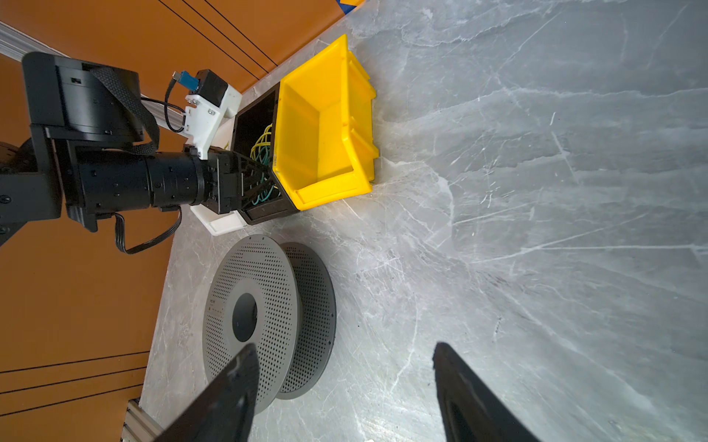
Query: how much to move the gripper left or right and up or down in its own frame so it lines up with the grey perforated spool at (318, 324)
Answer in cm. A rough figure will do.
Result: left 3 cm / down 18 cm
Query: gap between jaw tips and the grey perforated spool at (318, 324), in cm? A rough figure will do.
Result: about 25 cm
